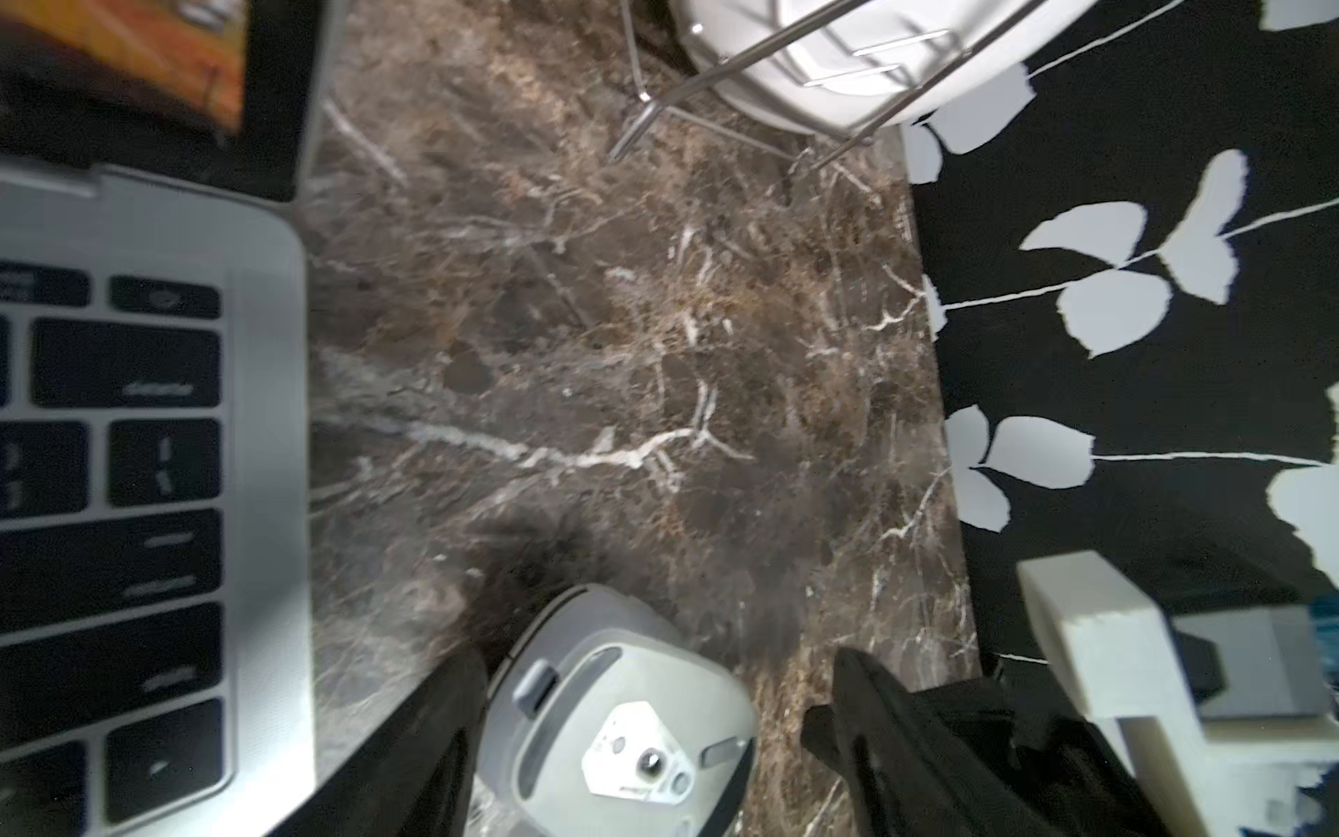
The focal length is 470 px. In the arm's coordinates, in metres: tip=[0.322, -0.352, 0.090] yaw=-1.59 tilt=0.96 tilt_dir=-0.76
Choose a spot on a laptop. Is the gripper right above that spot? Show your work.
Laptop: at (160, 100)
Spot straight below the gripper: (573, 639)
Error right in the image ~ -0.085 m
Error up in the image ~ 0.101 m
Image right, in the arm's axes = (cos(yaw), sin(yaw)) = (cos(-1.59), sin(-1.59)) = (-0.019, -1.000)
Image up, in the arm's axes = (-sin(yaw), cos(yaw)) = (1.000, -0.019)
Move = error right * image right + error up * image up = -0.085 * (-0.019, -1.000) + 0.101 * (1.000, -0.019) = (0.103, 0.083) m
Target = tip + move = (0.322, -0.352) + (0.103, 0.083) = (0.425, -0.269) m
Distance to move = sqrt(0.103**2 + 0.083**2) = 0.132 m
Lined up (within 0.02 m)? 0.132 >= 0.02, so no
